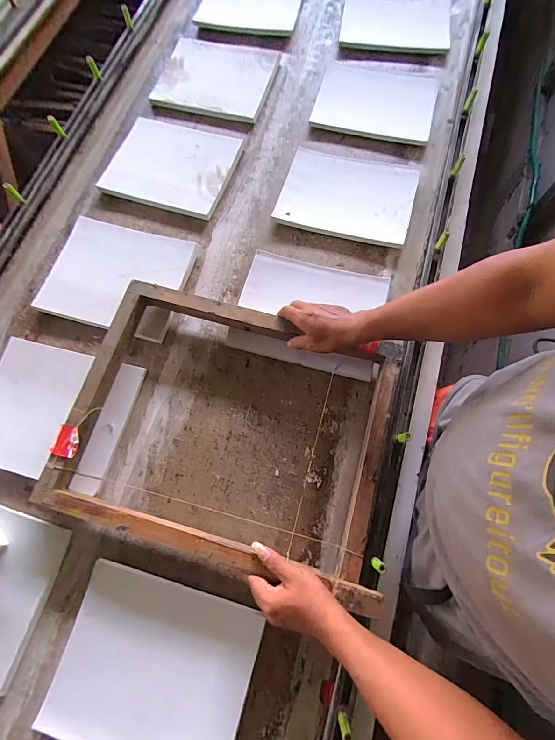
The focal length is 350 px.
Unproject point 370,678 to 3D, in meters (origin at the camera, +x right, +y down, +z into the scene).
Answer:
(0.097, 0.324, 0.372)

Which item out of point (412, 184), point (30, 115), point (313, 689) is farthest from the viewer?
point (30, 115)

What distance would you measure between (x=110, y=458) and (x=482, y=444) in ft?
1.782

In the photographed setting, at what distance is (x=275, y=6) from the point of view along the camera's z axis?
0.895 m

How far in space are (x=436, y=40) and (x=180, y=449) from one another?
1327 mm

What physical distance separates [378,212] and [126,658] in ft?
2.839

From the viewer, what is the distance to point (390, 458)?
1.825ft

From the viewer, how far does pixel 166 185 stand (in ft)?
2.456

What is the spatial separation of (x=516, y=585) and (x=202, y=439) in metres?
0.463

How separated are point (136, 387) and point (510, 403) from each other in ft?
1.823

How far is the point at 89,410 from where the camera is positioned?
574 mm

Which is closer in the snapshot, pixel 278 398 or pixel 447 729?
pixel 447 729

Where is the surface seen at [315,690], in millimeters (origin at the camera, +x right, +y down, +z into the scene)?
(54, 454, 501)

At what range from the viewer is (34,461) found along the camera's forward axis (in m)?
0.589

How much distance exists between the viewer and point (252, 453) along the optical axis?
0.602 metres

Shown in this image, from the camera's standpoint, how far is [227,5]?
0.936m

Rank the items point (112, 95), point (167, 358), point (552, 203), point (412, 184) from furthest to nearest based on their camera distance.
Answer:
point (552, 203), point (112, 95), point (412, 184), point (167, 358)

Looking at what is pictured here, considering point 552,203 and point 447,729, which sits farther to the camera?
point 552,203

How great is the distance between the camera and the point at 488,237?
1.480 m

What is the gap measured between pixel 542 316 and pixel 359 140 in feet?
1.924

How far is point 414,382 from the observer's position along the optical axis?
597 mm

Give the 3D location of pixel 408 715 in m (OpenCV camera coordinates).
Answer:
(0.124, 0.326, 0.334)

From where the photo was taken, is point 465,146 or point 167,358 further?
point 465,146
